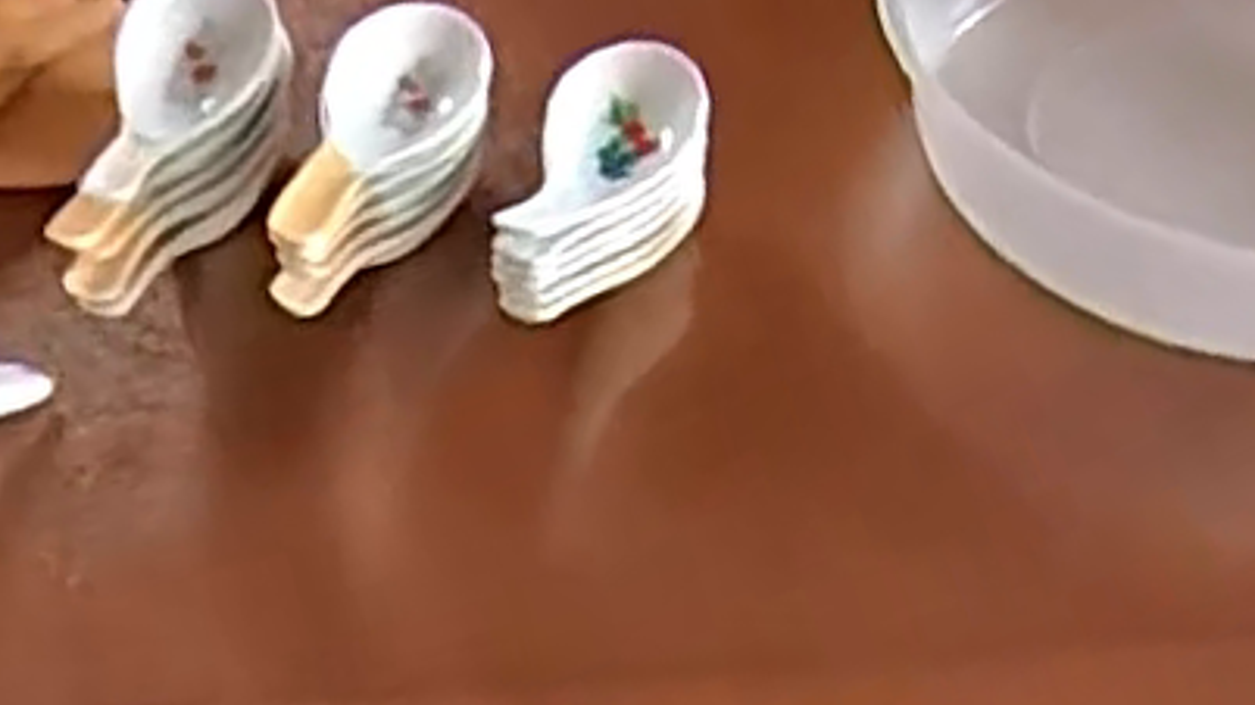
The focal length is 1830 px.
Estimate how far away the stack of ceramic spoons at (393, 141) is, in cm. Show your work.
Edges: (439, 1), (315, 317)
Physical size ~ 10.0 cm
Apparent size = sqrt((439 - 315)**2 + (317 - 1)**2) = 339 px
Distance from the camera = focal length * physical size / apparent size = 1830 * 10.0 / 339 = 54.0 cm
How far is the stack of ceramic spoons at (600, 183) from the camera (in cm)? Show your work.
Edges: (661, 42), (531, 325)
Physical size ~ 9.2 cm
Apparent size = sqrt((661 - 531)**2 + (325 - 42)**2) = 311 px
Distance from the camera = focal length * physical size / apparent size = 1830 * 9.2 / 311 = 54.1 cm
